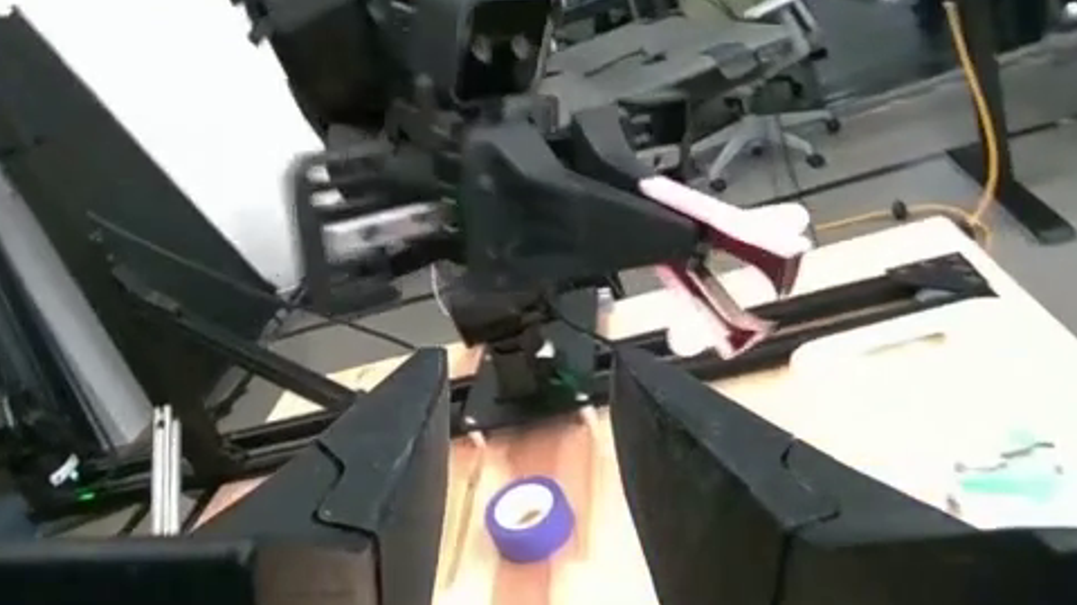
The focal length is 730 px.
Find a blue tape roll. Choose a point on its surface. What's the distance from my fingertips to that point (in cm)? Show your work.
Where the fingertips would meet: at (537, 374), depth ~ 10.9 cm
Blue tape roll: at (529, 509), depth ~ 54.3 cm
Ahead = object depth - fingertip depth = 54.3 - 10.9 = 43.4 cm
Right of the fingertips ~ 3.6 cm
Down from the fingertips ~ 17.6 cm
Distance = sqrt(ahead**2 + right**2 + down**2) = sqrt(43.4**2 + 3.6**2 + 17.6**2) = 47.0 cm
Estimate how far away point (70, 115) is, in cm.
332.2
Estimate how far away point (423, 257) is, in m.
0.263
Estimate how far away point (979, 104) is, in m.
2.213
